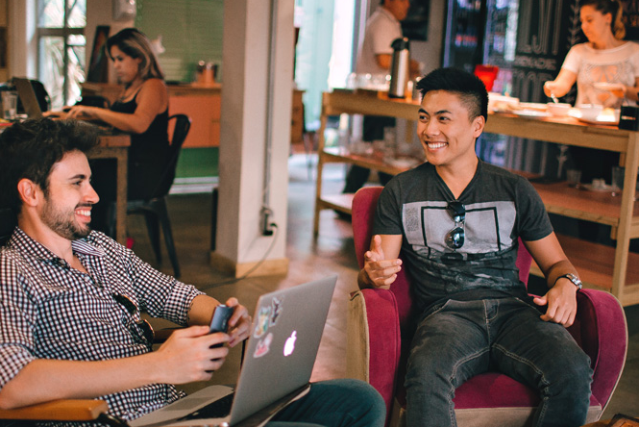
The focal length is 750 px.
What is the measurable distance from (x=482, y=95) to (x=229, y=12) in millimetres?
2253

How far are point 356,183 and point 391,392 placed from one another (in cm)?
383

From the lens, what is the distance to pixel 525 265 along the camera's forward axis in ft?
8.41

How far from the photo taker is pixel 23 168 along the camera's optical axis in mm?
1686

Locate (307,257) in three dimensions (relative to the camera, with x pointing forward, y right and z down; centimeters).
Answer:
(488, -8, 28)

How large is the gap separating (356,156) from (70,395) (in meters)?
4.01

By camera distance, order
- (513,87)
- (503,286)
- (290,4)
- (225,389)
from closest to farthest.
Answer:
(225,389) < (503,286) < (290,4) < (513,87)

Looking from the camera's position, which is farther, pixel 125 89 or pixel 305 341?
pixel 125 89

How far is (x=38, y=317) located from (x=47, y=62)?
7817 millimetres

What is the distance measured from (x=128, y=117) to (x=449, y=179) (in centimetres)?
220

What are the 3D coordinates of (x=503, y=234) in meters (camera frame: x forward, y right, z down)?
(2.34, 0.58, 0.06)

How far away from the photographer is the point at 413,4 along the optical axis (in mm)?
8666

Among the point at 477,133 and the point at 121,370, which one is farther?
the point at 477,133

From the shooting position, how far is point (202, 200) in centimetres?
666

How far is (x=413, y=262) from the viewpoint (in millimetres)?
2400

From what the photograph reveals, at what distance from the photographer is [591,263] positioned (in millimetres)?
3899

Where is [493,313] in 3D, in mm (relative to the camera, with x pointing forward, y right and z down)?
(2243, 523, 299)

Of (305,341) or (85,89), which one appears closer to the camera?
(305,341)

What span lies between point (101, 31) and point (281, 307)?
15.5 ft

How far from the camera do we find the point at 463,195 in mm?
2354

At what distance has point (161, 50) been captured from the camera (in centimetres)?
636

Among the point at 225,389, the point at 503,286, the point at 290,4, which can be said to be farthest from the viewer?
the point at 290,4

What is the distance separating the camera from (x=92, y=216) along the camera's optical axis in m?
3.83
